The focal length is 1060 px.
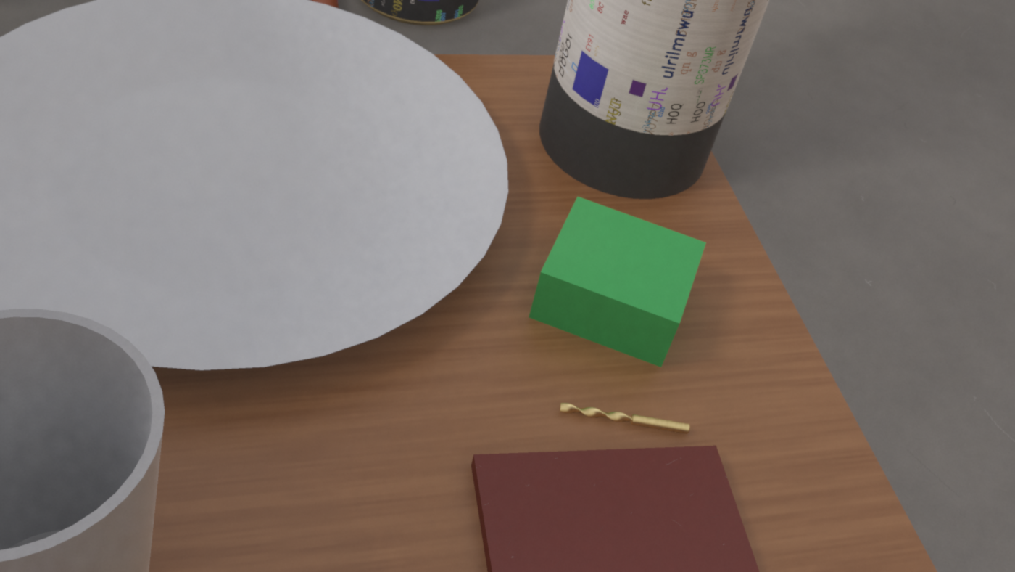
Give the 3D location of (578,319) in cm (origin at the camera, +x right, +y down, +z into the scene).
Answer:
(3.0, 1.4, 44.3)

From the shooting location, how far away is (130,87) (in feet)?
1.66

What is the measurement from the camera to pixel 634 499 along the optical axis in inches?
15.32

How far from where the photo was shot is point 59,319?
0.29 meters

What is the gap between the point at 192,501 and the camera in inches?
14.44

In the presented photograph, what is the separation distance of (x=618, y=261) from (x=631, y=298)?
2.1 cm

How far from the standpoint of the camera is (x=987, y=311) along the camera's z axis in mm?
505

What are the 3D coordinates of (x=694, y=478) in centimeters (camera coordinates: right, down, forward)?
(7.1, 7.3, 40.0)

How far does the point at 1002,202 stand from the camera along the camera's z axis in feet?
1.86

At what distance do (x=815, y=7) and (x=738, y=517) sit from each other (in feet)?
1.34

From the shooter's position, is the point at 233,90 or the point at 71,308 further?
the point at 233,90

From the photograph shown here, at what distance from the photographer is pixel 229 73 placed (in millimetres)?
526

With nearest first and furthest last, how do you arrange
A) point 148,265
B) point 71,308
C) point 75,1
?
point 71,308 < point 148,265 < point 75,1

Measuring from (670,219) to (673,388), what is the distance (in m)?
0.10

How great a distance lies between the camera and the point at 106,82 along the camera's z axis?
50.3cm

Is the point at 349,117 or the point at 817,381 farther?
the point at 349,117

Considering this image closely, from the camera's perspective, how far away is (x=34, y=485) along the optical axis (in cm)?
33.1

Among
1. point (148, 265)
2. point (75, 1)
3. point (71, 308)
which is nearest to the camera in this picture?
point (71, 308)

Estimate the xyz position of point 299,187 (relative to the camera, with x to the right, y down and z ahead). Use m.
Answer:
(-0.094, -0.044, 0.479)

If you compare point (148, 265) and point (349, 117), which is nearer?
point (148, 265)

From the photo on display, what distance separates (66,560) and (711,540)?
22.1cm

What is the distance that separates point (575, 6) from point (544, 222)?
0.324ft

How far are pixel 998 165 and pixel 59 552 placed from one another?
52.6 cm
